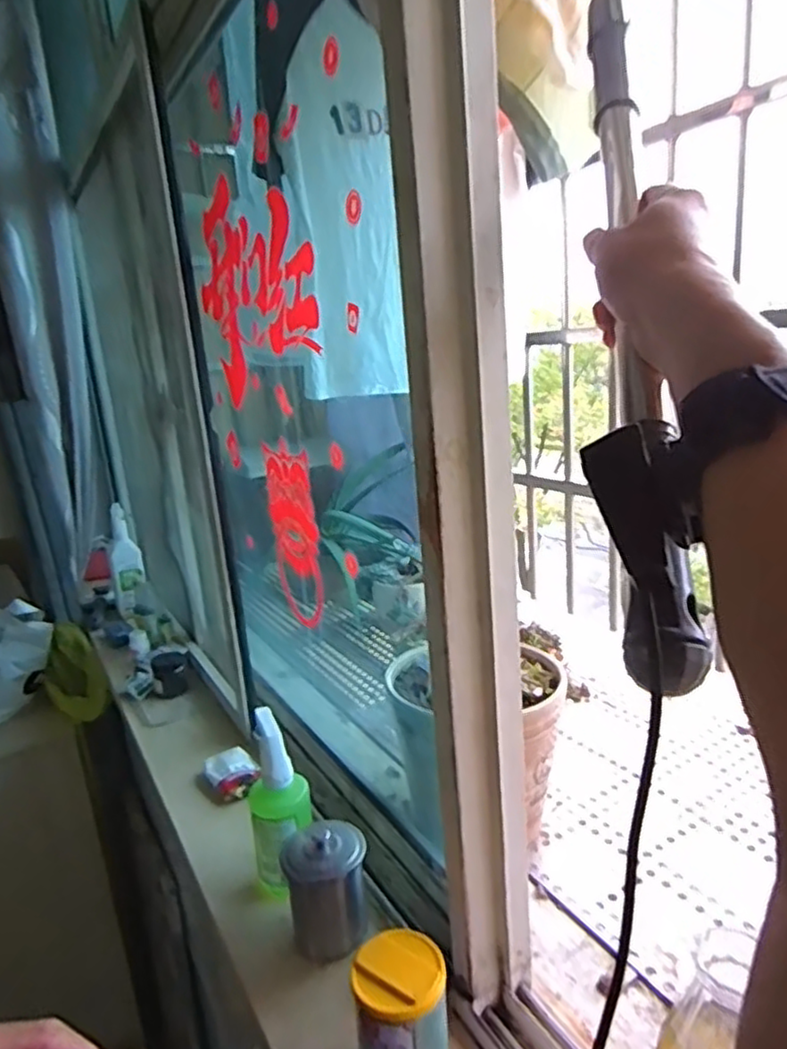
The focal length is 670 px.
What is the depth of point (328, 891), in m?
0.59
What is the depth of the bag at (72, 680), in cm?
141.9
